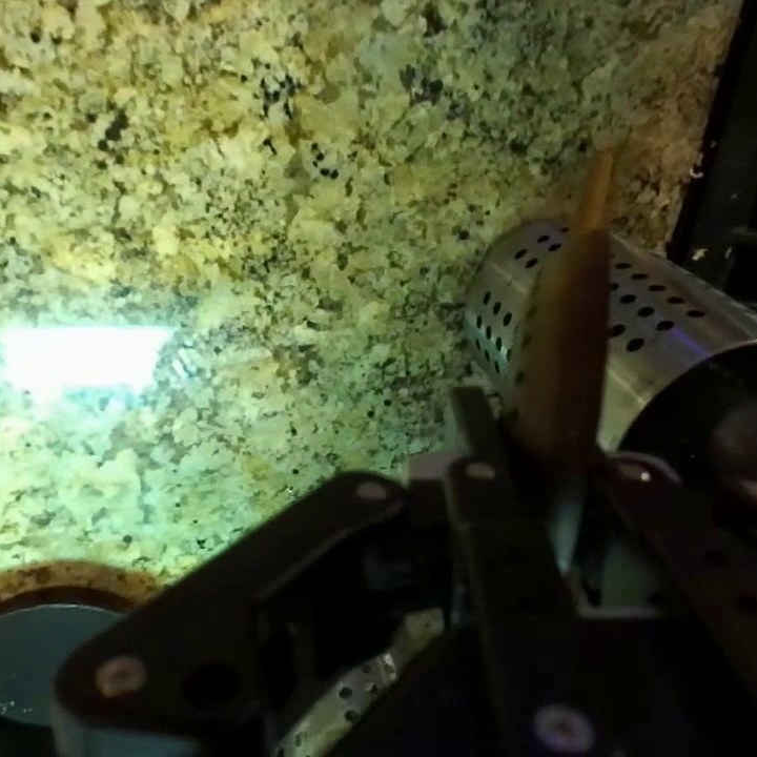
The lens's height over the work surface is 41.8 centimetres.
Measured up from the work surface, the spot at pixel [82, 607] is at 1.9 centimetres.
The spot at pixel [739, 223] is 1.8 centimetres above the work surface.
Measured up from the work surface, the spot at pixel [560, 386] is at 31.2 centimetres.
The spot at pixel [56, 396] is 0.0 centimetres above the work surface.
